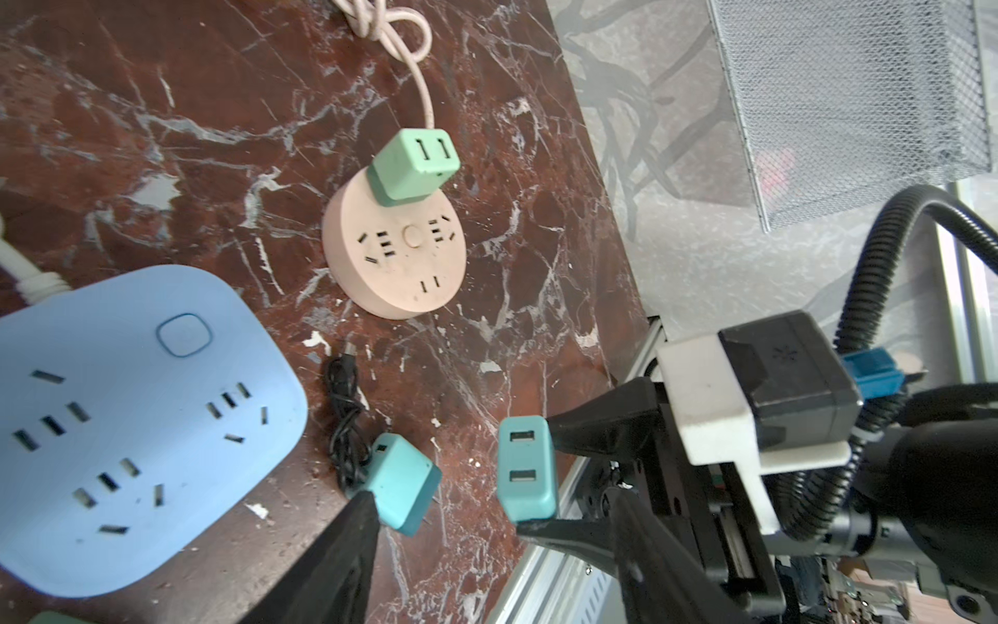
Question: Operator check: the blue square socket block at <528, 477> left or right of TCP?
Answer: right

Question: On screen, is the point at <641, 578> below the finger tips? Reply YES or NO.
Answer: YES

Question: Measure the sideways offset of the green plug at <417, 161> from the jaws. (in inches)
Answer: left 1.7 in

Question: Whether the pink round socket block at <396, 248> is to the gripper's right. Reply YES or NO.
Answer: NO

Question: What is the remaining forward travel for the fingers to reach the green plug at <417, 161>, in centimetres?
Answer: approx. 15.4 cm

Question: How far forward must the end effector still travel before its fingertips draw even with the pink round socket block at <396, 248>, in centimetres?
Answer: approx. 16.8 cm

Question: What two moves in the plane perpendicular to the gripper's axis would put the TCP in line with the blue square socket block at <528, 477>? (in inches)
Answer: right 0.6 in, down 2.0 in

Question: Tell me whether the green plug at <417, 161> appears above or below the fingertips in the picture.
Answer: above

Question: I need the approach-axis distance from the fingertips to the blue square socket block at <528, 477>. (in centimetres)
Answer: approx. 5.3 cm

